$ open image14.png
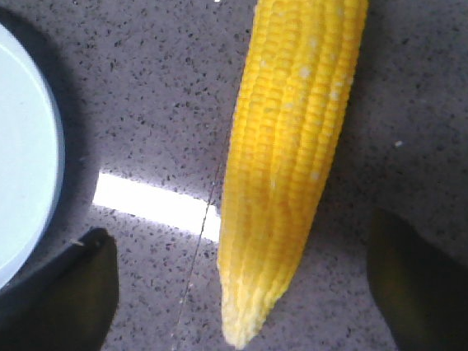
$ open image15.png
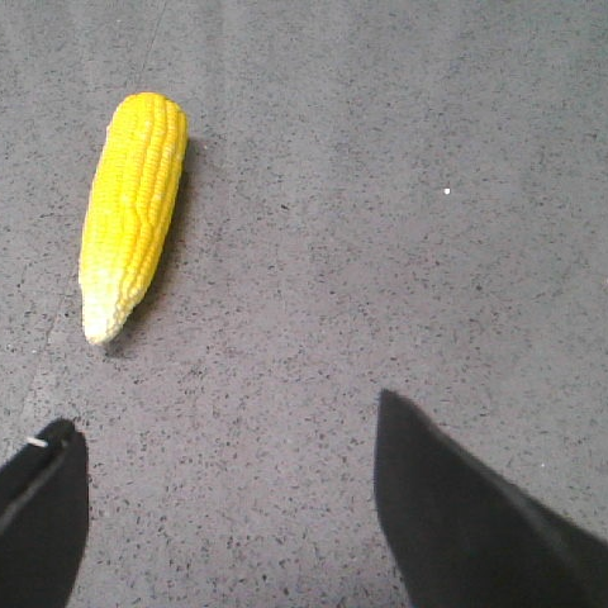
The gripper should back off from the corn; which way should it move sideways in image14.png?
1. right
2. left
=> 2. left
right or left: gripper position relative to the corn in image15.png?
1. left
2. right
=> 2. right
